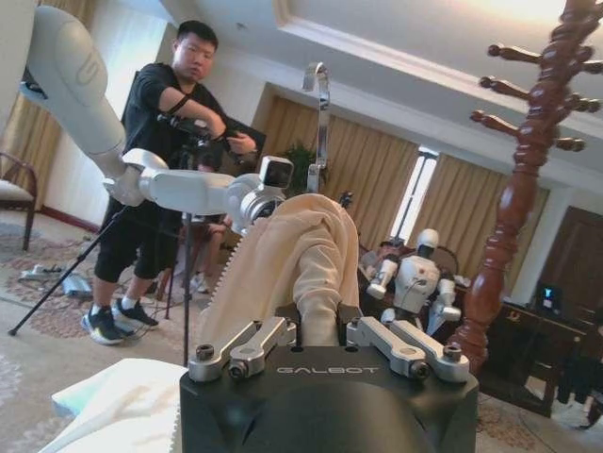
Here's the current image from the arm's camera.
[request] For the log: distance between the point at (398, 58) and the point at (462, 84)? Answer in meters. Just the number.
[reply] 0.62
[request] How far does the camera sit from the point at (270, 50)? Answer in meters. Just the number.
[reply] 3.99
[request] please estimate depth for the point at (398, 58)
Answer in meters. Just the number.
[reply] 3.32
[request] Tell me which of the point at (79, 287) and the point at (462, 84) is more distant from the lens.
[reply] point at (462, 84)
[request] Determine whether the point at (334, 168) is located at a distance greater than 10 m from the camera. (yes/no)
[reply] no
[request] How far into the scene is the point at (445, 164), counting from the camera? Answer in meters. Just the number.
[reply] 4.87
